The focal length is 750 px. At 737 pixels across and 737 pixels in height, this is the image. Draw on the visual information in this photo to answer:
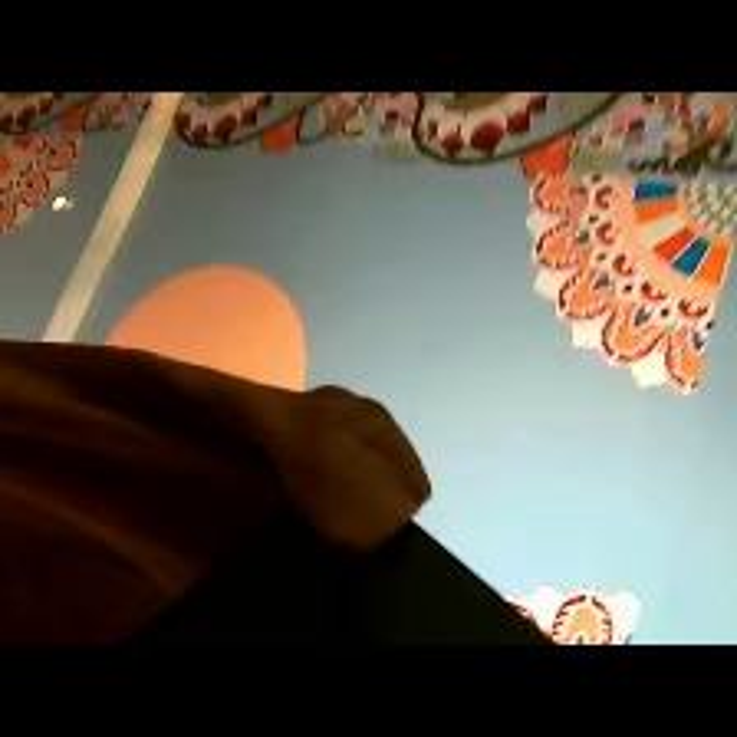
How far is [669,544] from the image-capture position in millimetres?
552

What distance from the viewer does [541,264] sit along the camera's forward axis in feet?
2.15

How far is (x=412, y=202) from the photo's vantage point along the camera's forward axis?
2.371 feet

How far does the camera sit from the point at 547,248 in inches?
26.09

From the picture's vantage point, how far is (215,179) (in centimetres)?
82.3

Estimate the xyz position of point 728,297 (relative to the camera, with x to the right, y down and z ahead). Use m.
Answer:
(0.320, -0.087, 0.592)

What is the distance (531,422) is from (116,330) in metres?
0.43

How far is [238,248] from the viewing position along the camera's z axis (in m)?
0.77

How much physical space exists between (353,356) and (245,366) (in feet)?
0.35

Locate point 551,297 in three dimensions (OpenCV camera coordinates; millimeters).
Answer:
(197, -95, 642)

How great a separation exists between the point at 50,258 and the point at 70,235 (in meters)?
0.04

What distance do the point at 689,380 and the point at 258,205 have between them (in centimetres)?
44.7

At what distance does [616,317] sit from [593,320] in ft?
0.06

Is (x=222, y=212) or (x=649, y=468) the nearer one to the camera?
(x=649, y=468)

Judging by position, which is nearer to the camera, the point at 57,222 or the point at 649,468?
the point at 649,468

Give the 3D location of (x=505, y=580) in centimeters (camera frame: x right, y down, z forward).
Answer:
(14.0, 13.0, 57.0)

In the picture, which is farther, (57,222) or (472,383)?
(57,222)

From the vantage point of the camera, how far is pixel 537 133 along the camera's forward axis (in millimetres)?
713

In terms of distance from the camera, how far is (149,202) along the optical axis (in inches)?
33.19

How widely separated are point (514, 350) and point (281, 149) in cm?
35.4

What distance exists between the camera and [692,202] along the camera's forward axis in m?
0.64
